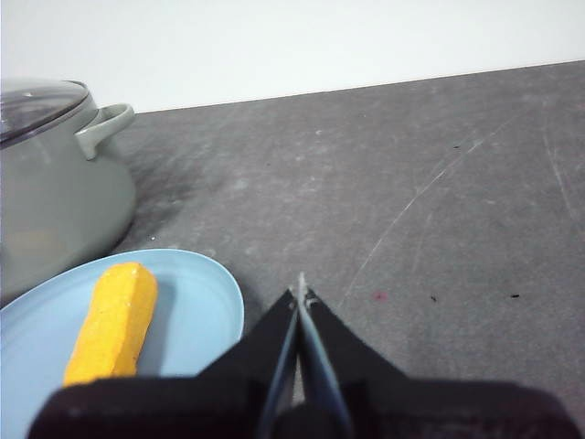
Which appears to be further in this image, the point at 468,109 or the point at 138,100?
the point at 138,100

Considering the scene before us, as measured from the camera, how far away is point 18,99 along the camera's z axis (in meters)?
0.43

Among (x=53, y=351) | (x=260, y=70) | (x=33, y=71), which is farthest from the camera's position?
(x=33, y=71)

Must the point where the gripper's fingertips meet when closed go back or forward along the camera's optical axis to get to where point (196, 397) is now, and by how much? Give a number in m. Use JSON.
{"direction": "back", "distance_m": 0.069}

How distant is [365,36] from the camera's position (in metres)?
0.68

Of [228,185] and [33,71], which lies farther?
[33,71]

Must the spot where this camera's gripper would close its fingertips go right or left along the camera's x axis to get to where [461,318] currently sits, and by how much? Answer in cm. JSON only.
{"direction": "right", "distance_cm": 10.3}

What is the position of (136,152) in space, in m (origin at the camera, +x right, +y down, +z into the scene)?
(-0.246, -0.100, 0.623)

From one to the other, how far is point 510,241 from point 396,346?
135 mm

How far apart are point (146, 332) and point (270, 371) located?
229mm

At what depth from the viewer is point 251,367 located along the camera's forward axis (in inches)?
3.21

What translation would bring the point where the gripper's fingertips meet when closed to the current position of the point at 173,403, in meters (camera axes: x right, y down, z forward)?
(-0.017, -0.006, -0.070)

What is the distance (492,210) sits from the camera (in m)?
0.36

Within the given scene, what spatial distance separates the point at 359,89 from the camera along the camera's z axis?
71.9cm

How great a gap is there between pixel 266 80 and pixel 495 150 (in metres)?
0.44

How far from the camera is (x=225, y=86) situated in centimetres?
75.7

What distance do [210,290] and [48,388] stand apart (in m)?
0.12

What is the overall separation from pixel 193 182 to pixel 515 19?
54.7 centimetres

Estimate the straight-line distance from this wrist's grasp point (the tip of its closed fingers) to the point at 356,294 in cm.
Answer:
18.4

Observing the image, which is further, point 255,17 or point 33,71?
point 33,71

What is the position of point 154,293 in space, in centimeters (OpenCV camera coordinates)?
(-10.8, 5.6, 30.7)

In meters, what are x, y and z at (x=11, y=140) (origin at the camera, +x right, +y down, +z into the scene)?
(-0.205, -0.055, 0.293)

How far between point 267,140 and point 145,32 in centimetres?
33.4

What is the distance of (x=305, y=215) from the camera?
1.317 ft

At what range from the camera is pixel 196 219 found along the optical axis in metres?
0.43

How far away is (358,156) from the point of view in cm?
49.2

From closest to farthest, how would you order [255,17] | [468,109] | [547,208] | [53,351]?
[53,351] < [547,208] < [468,109] < [255,17]
